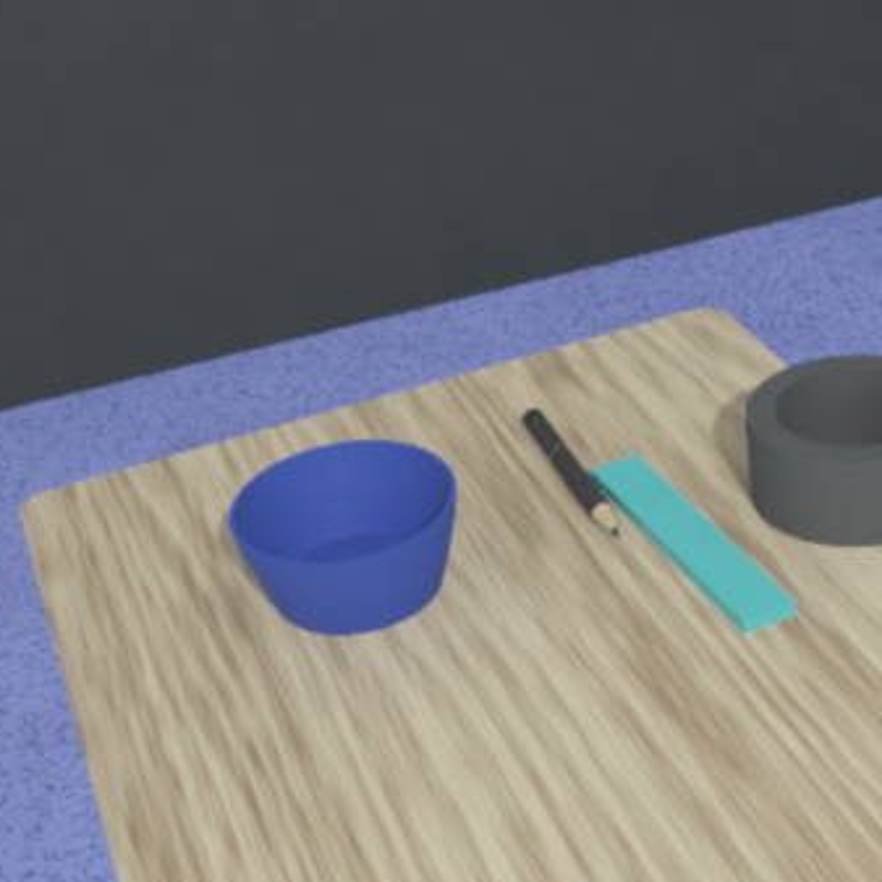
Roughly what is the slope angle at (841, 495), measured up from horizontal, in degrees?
90
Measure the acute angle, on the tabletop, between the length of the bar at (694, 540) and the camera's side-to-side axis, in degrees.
68
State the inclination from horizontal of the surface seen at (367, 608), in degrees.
73
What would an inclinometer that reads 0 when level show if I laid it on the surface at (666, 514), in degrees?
0
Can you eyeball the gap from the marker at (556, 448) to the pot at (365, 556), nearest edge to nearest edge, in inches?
2.8
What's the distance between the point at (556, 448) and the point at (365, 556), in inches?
4.8
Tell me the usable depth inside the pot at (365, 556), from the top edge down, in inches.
1.8
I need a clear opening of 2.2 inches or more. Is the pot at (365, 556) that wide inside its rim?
yep
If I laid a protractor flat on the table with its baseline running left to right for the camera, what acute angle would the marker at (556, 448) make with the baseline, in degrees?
73
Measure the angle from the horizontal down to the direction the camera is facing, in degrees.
30
